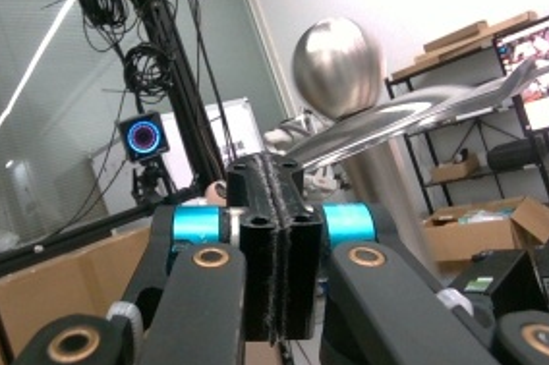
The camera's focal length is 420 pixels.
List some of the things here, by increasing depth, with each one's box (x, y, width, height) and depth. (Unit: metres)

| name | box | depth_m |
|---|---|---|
| black coiled cable | [124, 42, 48, 55] | 1.437 |
| cardboard box | [423, 19, 66, 33] | 2.560 |
| cardboard box | [431, 153, 48, 30] | 2.823 |

